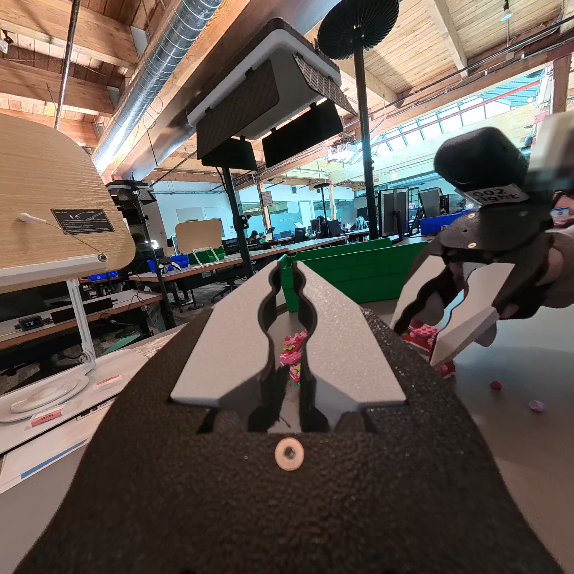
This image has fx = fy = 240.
The photo places point x=113, y=92 at a depth of 356.6cm.
The photo places point x=299, y=90 at a depth of 47.5cm.
The photo places point x=197, y=88 at a depth of 298.5cm.
The photo places point x=565, y=239 at a depth of 20.8cm.
